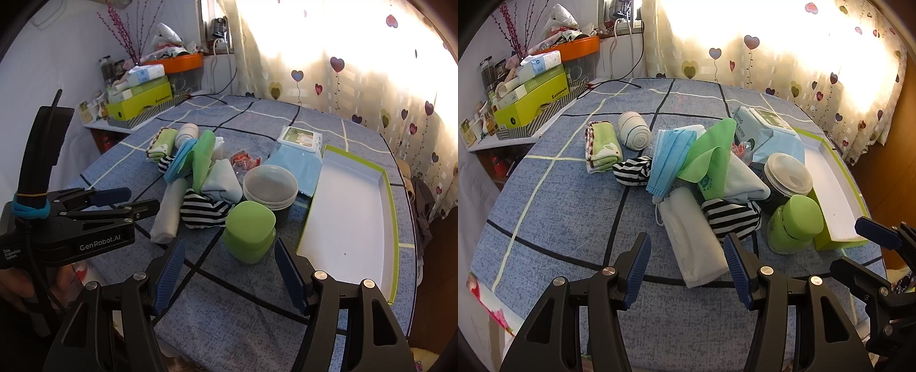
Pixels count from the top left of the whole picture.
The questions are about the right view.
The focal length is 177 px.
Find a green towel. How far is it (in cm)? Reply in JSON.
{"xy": [602, 142], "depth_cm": 23.8}
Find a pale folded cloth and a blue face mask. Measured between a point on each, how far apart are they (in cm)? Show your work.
Pale folded cloth: at (741, 180), depth: about 18.7 cm
Blue face mask: at (669, 157), depth: about 19.2 cm
Gap in the image plane: about 8.2 cm
Depth gap = 19.2 - 18.7 = 0.5 cm
Distance = sqrt(gap in the image plane^2 + depth gap^2) = sqrt(8.2^2 + 0.5^2) = 8.2 cm
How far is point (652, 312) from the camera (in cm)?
13.6
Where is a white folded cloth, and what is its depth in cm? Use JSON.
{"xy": [694, 239], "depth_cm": 16.4}
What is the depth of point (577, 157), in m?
0.256
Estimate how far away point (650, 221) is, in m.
0.199
